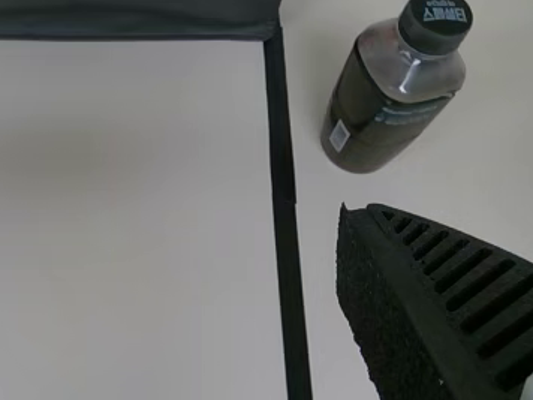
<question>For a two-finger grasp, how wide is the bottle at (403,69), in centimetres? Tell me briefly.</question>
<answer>The bottle at (403,69) measures 7.2 cm across.</answer>
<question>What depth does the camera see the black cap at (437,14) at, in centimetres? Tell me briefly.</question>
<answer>The depth of the black cap at (437,14) is 34.8 cm.</answer>
